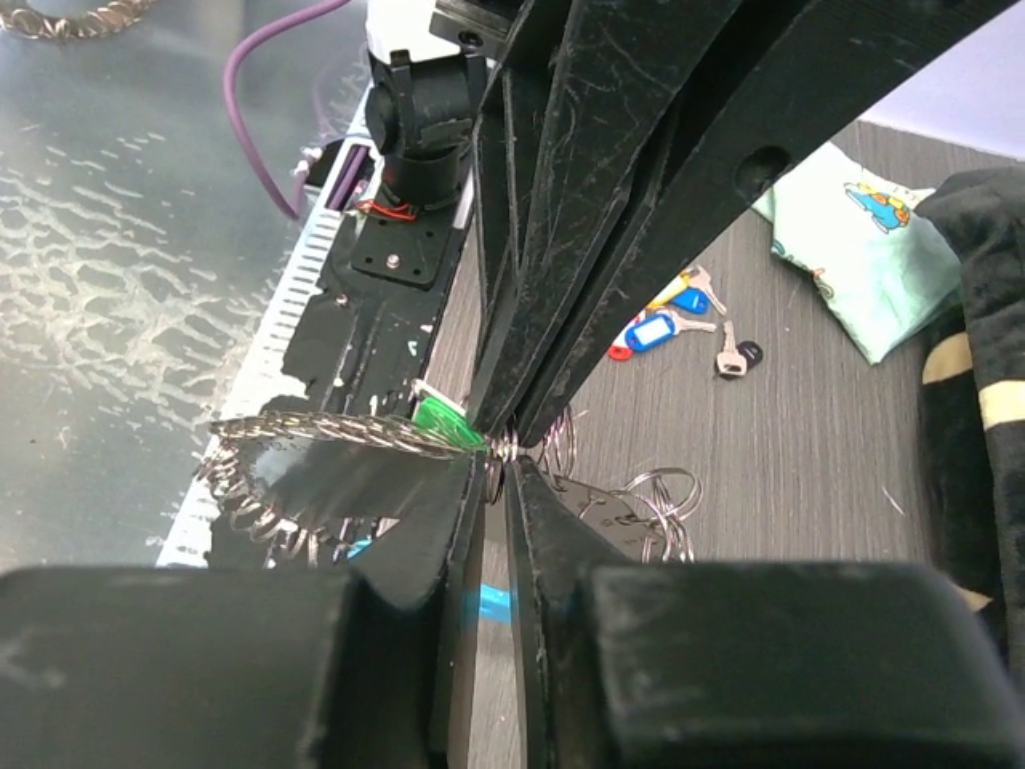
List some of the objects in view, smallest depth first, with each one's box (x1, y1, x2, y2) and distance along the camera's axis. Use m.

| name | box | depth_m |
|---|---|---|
| black striped cloth | [916, 168, 1025, 690] | 0.431 |
| key with plastic tag | [716, 320, 748, 378] | 0.515 |
| light green cloth | [754, 144, 959, 364] | 0.544 |

